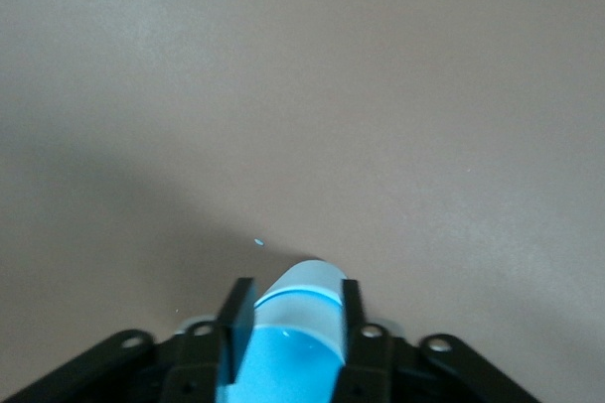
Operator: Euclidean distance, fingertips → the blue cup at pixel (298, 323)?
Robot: Approx. 15 millimetres.
